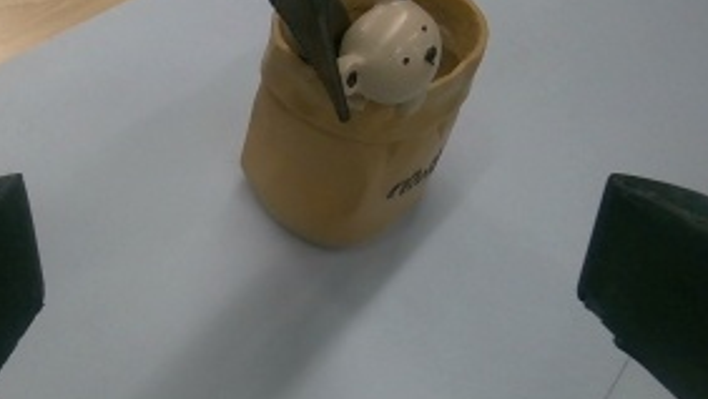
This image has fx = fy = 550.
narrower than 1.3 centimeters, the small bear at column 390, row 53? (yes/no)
No.
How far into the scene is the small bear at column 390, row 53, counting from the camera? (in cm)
About 14.1 centimeters.
